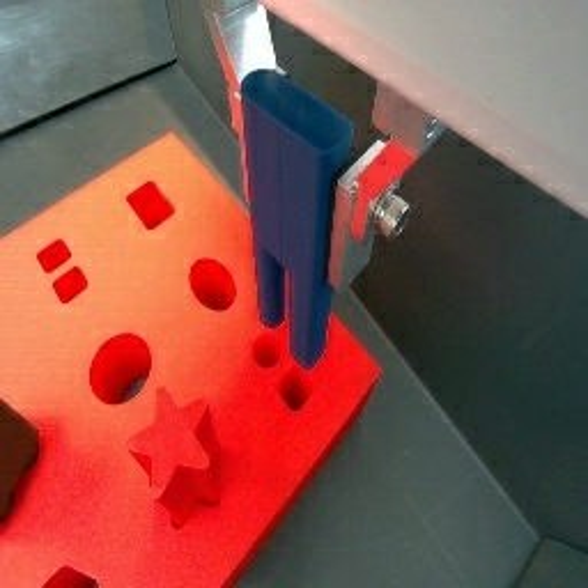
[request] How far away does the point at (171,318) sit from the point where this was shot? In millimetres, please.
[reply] The point at (171,318) lies at roughly 230 mm from the camera.
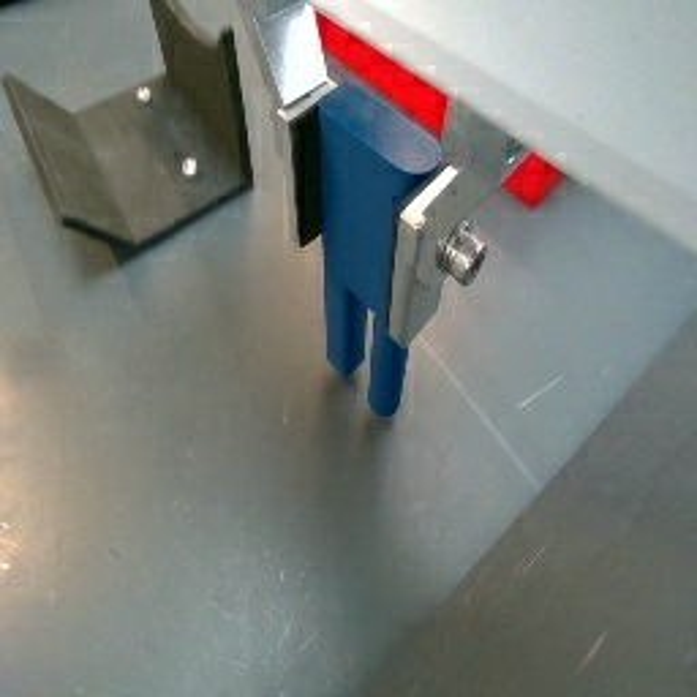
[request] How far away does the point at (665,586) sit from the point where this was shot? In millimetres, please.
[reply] The point at (665,586) lies at roughly 122 mm from the camera.
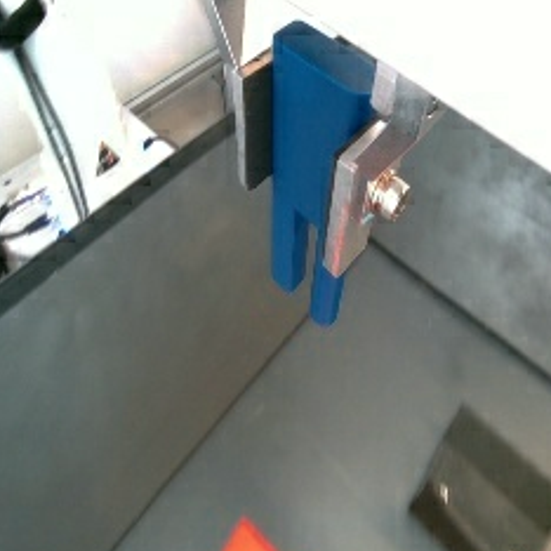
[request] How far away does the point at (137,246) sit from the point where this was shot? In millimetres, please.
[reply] The point at (137,246) lies at roughly 398 mm from the camera.
